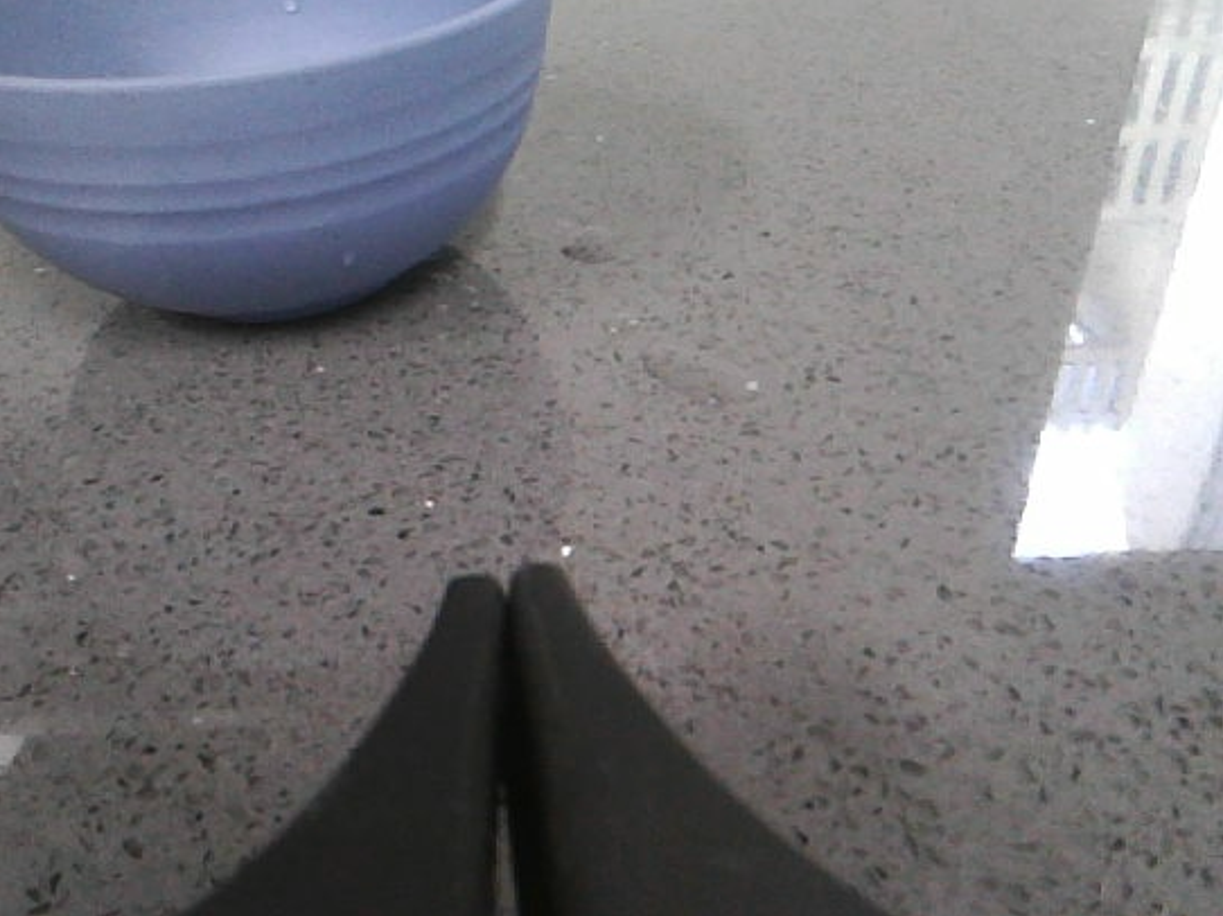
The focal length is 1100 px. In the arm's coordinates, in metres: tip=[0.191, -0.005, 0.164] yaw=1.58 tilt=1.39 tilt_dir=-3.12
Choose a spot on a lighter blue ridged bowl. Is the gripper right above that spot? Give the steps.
Lighter blue ridged bowl: pixel (220, 109)
Where the gripper would land: (548, 908)
Error right in the picture ≈ -0.047 m
Error up in the picture ≈ 0.106 m
Picture right, in the arm's axes = (cos(yaw), sin(yaw)) = (cos(1.58), sin(1.58)) = (-0.009, 1.000)
Picture up, in the arm's axes = (-sin(yaw), cos(yaw)) = (-1.000, -0.009)
Move = error right × picture right + error up × picture up = -0.047 × (-0.009, 1.000) + 0.106 × (-1.000, -0.009) = (-0.106, -0.048) m
New position = tip + move = (0.191, -0.005) + (-0.106, -0.048) = (0.085, -0.053) m
Distance to move = √((-0.106)² + (-0.048)²) = 0.116 m
Lined up (within 0.02 m)? 0.116 ≥ 0.02, so no
